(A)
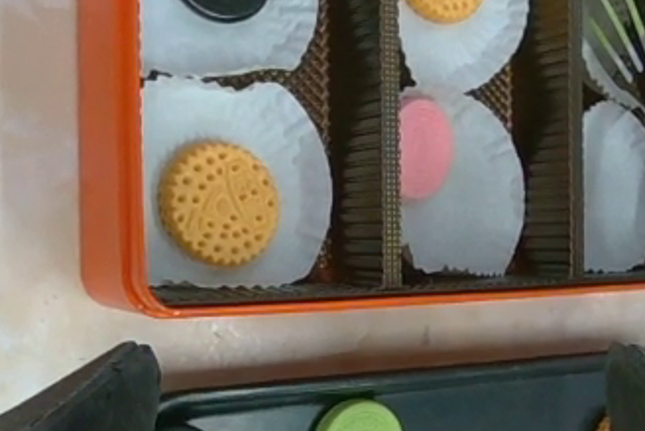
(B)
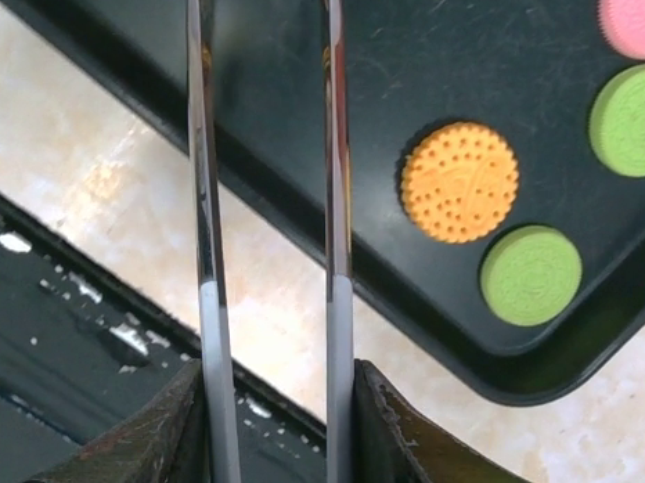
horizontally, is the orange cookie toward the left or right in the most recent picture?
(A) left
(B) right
B

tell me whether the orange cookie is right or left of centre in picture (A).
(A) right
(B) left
B

